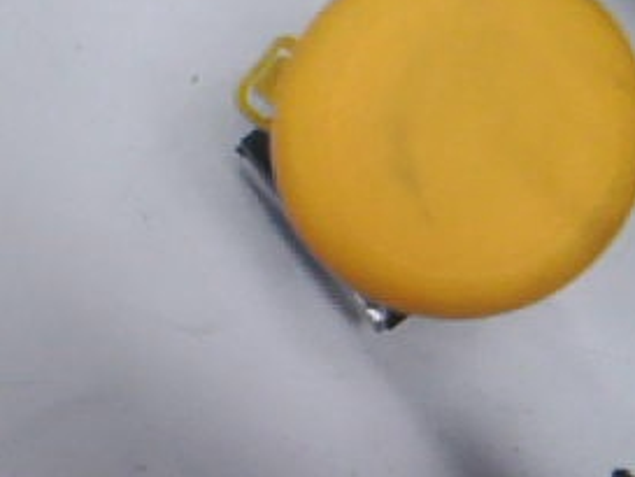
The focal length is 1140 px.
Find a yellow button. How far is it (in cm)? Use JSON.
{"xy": [459, 126], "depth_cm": 11.4}
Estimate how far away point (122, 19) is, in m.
0.19
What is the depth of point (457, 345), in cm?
18.8
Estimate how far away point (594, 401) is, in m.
0.19
